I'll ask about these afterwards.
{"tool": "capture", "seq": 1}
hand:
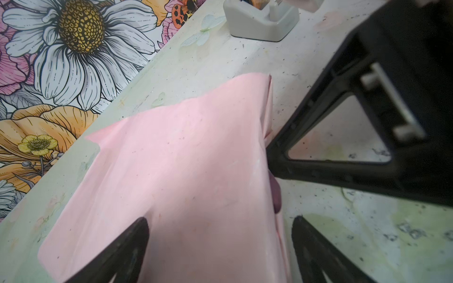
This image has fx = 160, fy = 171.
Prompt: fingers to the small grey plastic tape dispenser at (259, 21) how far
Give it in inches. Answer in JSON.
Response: {"estimate_in": 10.3}

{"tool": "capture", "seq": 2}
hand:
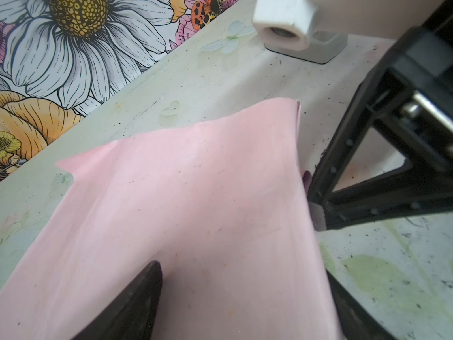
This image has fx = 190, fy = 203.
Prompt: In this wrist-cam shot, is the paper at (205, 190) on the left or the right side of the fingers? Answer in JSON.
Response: {"estimate": "left"}

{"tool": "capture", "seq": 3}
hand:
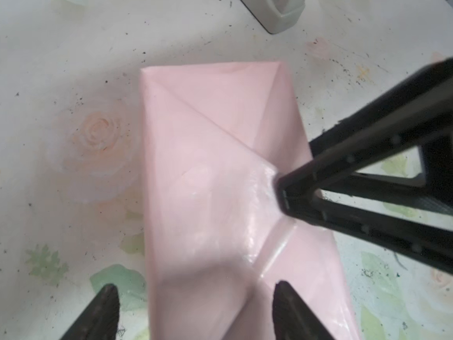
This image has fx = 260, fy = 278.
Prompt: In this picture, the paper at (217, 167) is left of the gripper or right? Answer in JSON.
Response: {"estimate": "right"}

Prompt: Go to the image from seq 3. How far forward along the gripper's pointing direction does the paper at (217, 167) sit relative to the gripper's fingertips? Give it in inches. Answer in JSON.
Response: {"estimate_in": 1.5}

